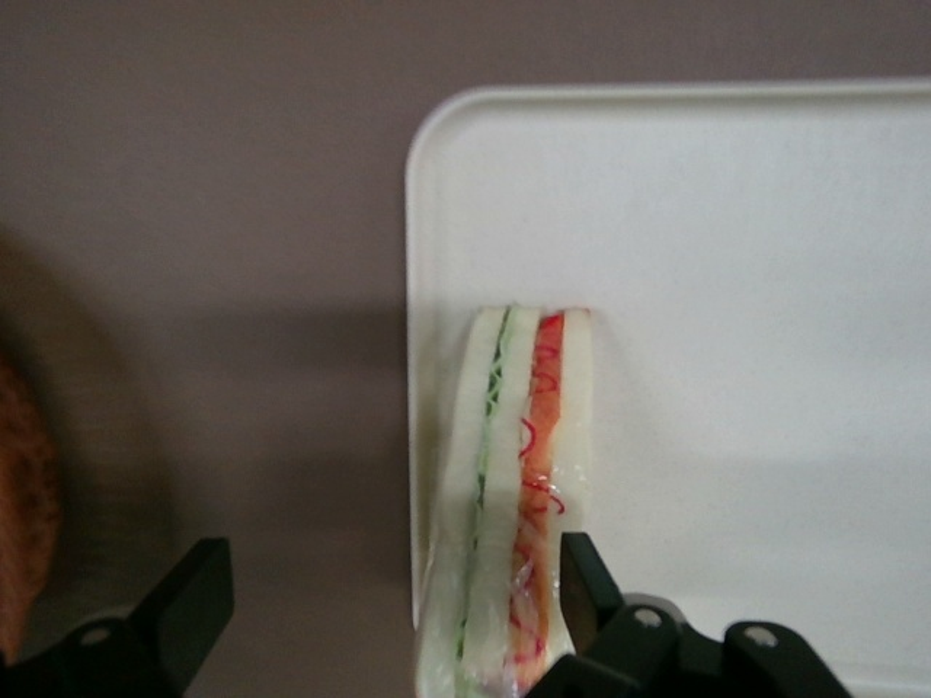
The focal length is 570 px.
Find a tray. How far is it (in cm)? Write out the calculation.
Location: (738, 229)
Endpoints: (669, 87), (669, 598)
Span in pixels = 598 - 87 = 511 px
True span ≈ 22.5 cm
Distance = focal length × true span / span in pixels = 570 × 22.5 / 511 = 25.1 cm
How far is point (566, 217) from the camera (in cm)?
23.6
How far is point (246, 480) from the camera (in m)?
0.28
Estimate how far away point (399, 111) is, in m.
0.24
